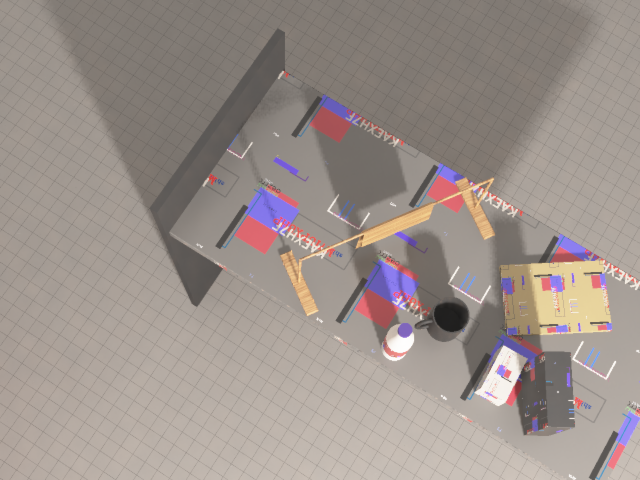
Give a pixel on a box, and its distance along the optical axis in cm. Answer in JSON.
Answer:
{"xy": [547, 394], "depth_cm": 209.0}

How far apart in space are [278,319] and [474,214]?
97.9 cm

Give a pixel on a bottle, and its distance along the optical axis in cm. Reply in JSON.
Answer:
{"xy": [398, 341], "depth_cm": 215.7}

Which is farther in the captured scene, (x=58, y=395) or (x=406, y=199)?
(x=58, y=395)

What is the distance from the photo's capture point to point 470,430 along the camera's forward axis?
10.197 feet

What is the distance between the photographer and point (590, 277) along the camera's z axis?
7.784 feet

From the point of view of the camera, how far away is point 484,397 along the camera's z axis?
2292mm

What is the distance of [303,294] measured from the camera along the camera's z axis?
2343 millimetres

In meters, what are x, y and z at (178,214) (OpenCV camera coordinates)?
(-0.339, -0.061, 2.374)

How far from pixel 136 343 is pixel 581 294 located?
1.455 metres

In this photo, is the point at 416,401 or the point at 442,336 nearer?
the point at 442,336

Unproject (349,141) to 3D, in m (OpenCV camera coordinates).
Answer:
(0.073, -0.245, 2.464)

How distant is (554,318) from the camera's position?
2342mm

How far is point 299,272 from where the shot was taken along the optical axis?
224.3 centimetres

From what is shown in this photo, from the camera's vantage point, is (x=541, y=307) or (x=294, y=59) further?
(x=294, y=59)

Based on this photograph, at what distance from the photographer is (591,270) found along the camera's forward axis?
2377 millimetres

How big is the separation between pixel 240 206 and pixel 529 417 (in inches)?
33.09

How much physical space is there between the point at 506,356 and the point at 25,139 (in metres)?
1.873

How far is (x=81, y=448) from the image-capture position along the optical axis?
305.5 cm
